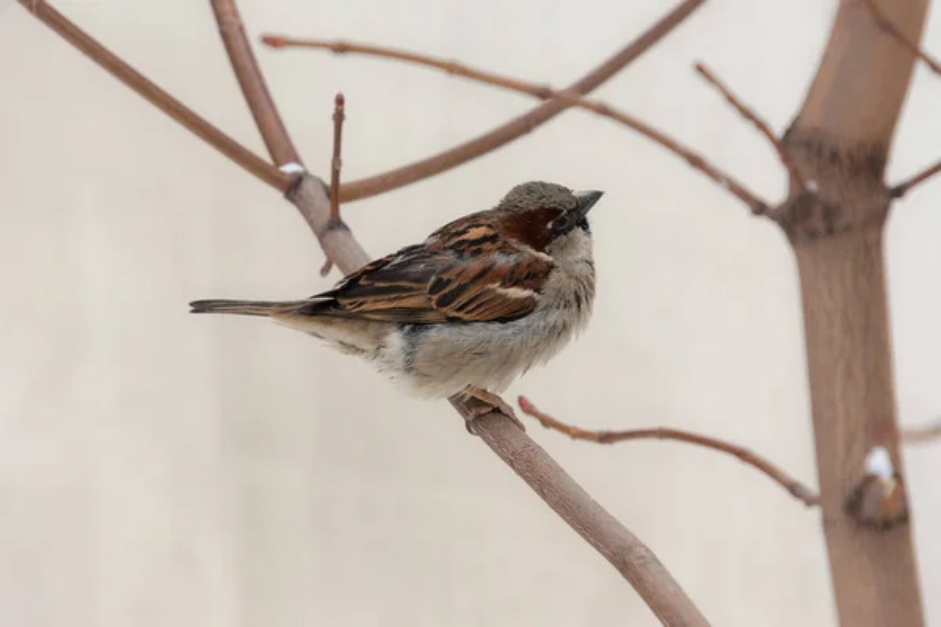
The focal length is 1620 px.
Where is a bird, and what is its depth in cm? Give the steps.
Position in the image: (460, 300)
Edges: (193, 312), (592, 262)
Apparent size = sqrt((592 - 193)**2 + (312 - 262)**2) = 402 px
Physical size ~ 13.7 cm
Distance = focal length * physical size / apparent size = 1620 * 13.7 / 402 = 55.2 cm
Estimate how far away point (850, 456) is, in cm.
31.4
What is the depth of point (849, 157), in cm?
31.7
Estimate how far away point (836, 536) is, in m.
0.316
